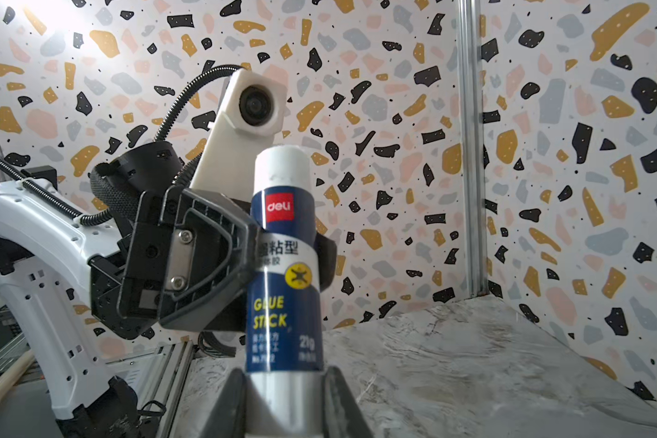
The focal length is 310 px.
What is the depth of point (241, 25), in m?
0.672
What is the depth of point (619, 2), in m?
0.419
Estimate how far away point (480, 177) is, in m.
0.723
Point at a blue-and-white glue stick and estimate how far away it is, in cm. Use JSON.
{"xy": [284, 342], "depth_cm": 9.0}
